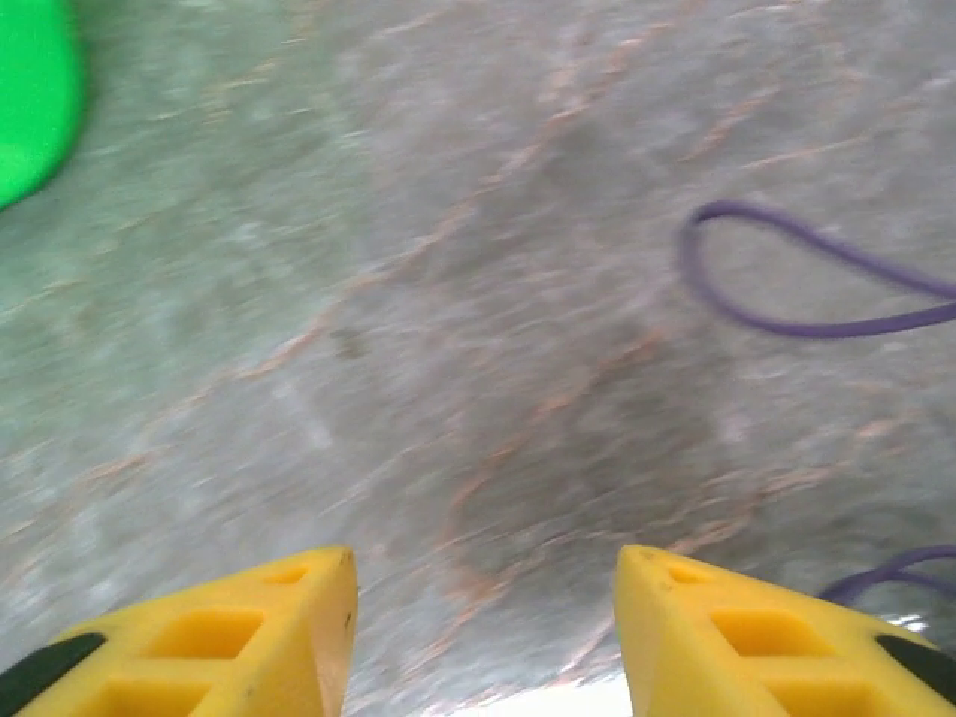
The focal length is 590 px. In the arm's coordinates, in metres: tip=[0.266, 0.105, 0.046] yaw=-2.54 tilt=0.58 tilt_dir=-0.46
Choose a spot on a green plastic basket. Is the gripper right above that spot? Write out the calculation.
Green plastic basket: at (41, 73)
Going straight down, the gripper lands at: (533, 525)
Gap right in the image ≈ -0.120 m
Gap up in the image ≈ 0.108 m
Image right, in the arm's axes = (cos(yaw), sin(yaw)) = (cos(-2.54), sin(-2.54)) = (-0.824, -0.566)
Image up, in the arm's axes = (-sin(yaw), cos(yaw)) = (0.566, -0.824)
Move = gap right · image right + gap up · image up = -0.120 · (-0.824, -0.566) + 0.108 · (0.566, -0.824) = (0.160, -0.021) m
New position = tip + move = (0.266, 0.105) + (0.160, -0.021) = (0.426, 0.084) m
Length of the move = √(0.160² + (-0.021)²) = 0.161 m
Lined up (within 0.02 m)? 0.161 ≥ 0.02, so no
